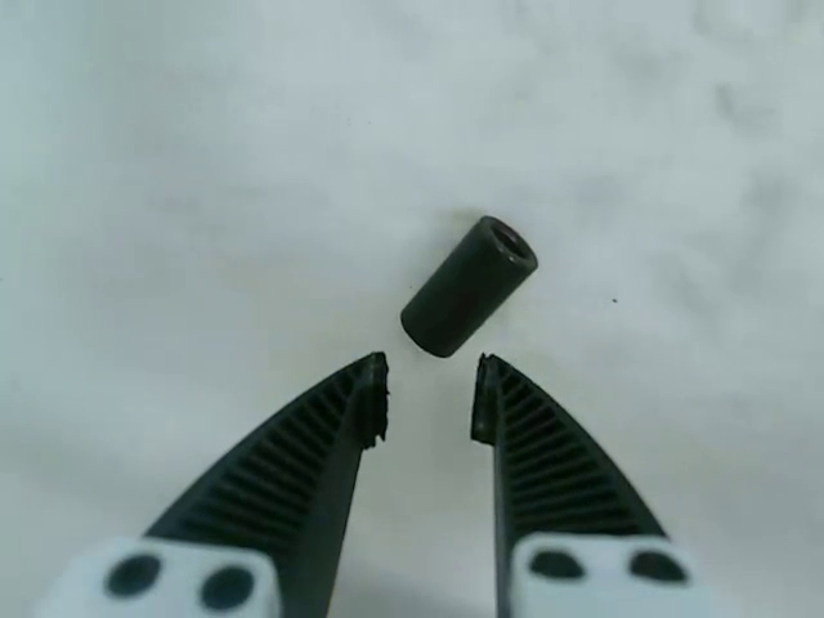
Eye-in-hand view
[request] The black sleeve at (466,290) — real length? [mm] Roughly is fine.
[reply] Around 42 millimetres, longest side.
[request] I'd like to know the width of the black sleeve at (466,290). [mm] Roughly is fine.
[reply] It's about 19 millimetres across.
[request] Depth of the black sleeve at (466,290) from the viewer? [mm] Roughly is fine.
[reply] Around 151 millimetres.
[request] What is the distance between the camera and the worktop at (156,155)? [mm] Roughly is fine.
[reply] Looks like 172 millimetres.
